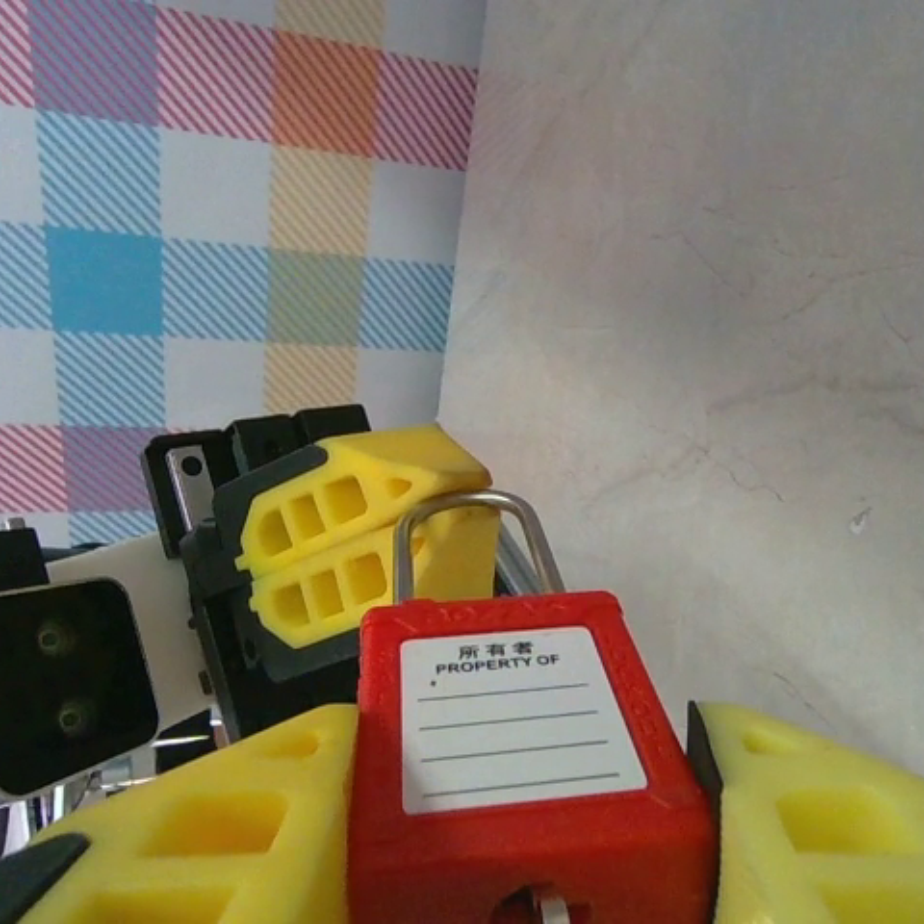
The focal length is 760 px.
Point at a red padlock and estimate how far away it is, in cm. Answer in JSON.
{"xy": [528, 790], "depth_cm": 8.0}
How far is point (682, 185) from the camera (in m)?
0.346
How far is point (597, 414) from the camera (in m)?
0.423
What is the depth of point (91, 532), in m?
0.725
